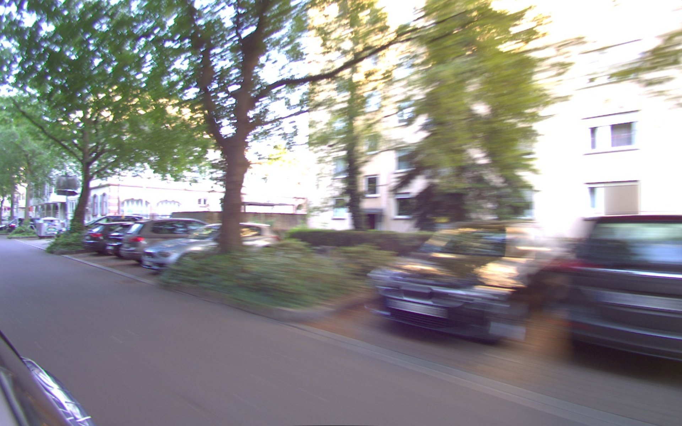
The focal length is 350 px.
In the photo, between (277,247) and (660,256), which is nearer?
(660,256)

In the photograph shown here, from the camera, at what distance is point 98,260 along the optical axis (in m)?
14.0

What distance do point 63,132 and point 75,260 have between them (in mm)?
7771

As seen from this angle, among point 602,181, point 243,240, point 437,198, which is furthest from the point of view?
point 602,181

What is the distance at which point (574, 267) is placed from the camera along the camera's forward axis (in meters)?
3.76

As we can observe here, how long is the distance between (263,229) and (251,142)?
158 inches

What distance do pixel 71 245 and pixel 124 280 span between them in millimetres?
9444

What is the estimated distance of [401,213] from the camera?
21.7m

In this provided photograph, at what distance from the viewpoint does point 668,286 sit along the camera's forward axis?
3.12 m

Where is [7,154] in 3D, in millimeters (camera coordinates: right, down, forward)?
(-26923, -4592, 29088)

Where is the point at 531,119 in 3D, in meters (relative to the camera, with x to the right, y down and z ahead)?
(3.79, -1.73, 6.84)

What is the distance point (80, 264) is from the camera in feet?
41.9

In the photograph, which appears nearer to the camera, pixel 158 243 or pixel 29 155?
pixel 158 243

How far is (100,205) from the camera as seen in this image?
1339 inches

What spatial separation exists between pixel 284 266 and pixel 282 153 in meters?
6.57

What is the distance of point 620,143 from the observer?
48.8 ft

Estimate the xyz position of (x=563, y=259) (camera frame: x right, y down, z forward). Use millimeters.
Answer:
(2663, 540, 4152)

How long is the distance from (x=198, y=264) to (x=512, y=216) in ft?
35.9

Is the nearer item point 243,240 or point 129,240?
point 243,240

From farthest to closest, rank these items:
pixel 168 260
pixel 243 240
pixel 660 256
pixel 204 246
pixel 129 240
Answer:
pixel 129 240, pixel 204 246, pixel 168 260, pixel 243 240, pixel 660 256

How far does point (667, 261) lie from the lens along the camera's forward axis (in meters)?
3.06

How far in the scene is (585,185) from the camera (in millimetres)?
15347

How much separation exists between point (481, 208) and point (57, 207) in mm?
56705
